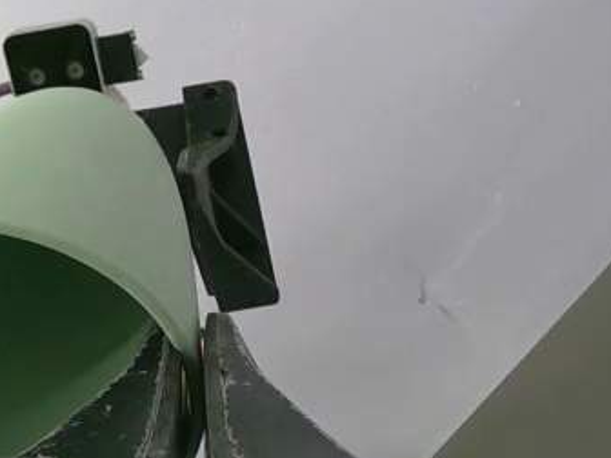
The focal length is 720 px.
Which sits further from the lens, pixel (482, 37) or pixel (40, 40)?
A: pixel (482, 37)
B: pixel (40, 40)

A

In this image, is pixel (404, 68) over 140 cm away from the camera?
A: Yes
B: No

B

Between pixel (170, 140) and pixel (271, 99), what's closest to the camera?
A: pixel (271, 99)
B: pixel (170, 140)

B

